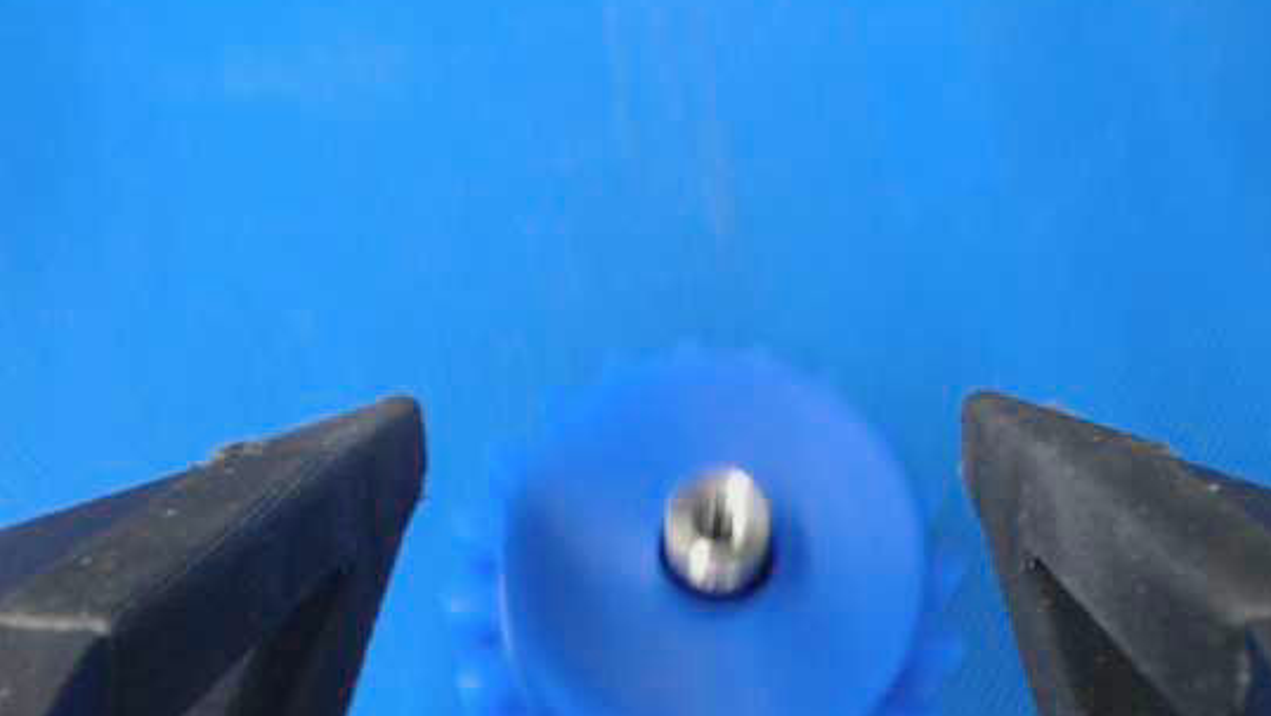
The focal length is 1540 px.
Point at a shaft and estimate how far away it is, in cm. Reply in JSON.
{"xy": [717, 528], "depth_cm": 17.3}
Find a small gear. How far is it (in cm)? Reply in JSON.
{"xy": [707, 599], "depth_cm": 17.4}
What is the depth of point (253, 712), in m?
0.125
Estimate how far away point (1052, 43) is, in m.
0.261
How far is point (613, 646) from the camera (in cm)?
17.1
